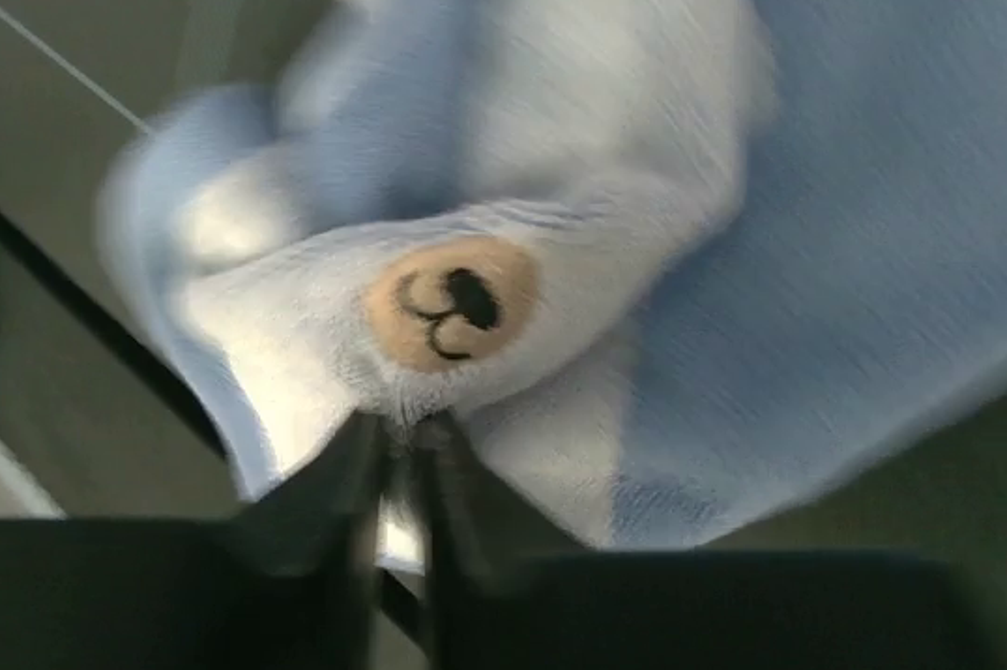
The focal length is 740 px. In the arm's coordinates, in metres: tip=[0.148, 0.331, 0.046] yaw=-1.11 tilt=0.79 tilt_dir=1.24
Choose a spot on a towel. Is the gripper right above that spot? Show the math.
Towel: pixel (528, 203)
Spot straight below the gripper: (470, 378)
Offset right in the image ~ 0.017 m
Offset up in the image ~ 0.044 m
Image right, in the arm's axes = (cos(yaw), sin(yaw)) = (cos(-1.11), sin(-1.11)) = (0.445, -0.896)
Image up, in the arm's axes = (-sin(yaw), cos(yaw)) = (0.896, 0.445)
Move = offset right * image right + offset up * image up = 0.017 * (0.445, -0.896) + 0.044 * (0.896, 0.445) = (0.047, 0.004) m
New position = tip + move = (0.148, 0.331) + (0.047, 0.004) = (0.195, 0.335) m
Length of the move = sqrt(0.047**2 + 0.004**2) = 0.047 m
Lined up (within 0.02 m)? 0.047 >= 0.02, so no
